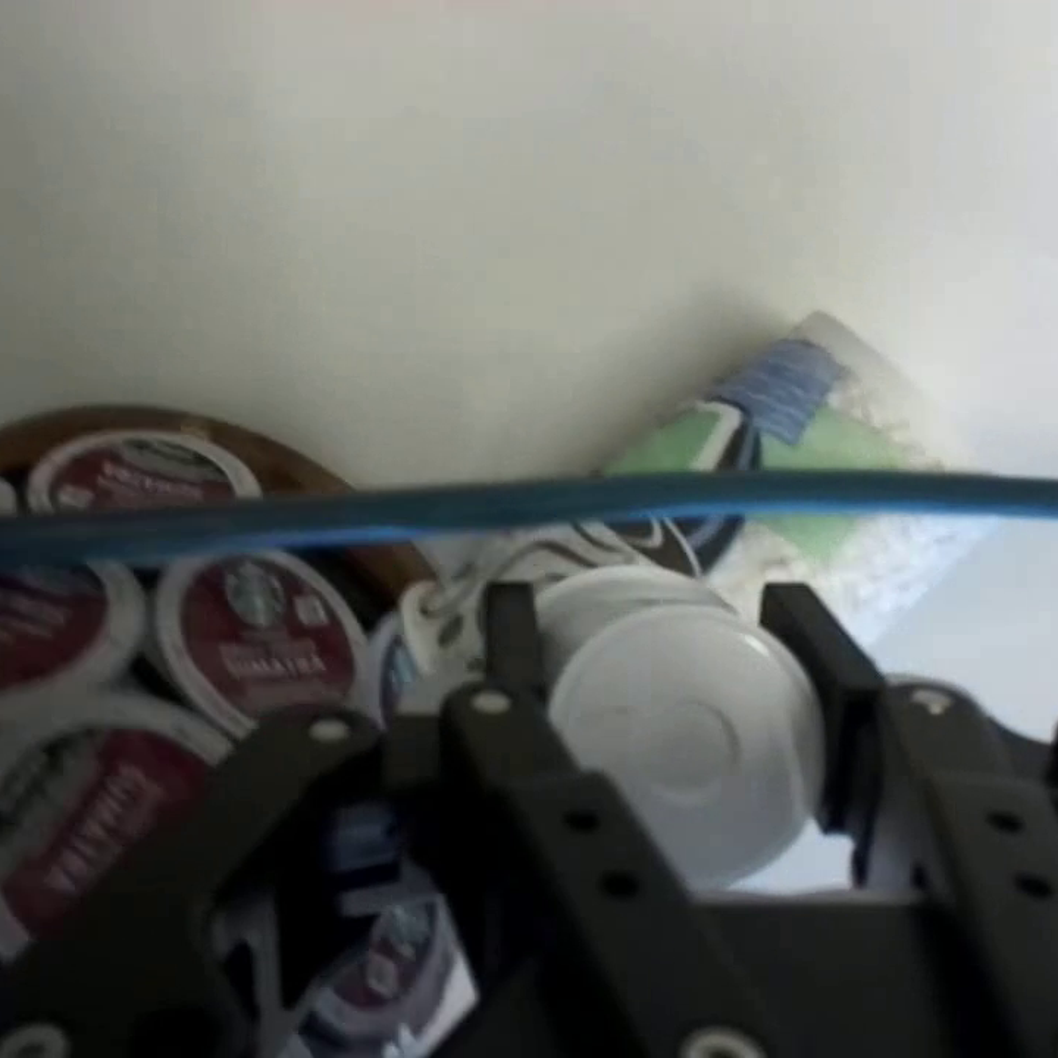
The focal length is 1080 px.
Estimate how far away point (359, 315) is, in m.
0.274
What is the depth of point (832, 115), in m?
0.241
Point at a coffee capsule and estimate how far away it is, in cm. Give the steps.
Pixel: (689, 735)
Opposite edges: (566, 577), (800, 834)
Apparent size = √((800 - 566)² + (834 - 577)²) = 348 px
Physical size ≈ 4.8 cm
Depth = focal length · physical size / apparent size = 1080 · 4.8 / 348 = 14.9 cm
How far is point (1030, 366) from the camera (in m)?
0.253
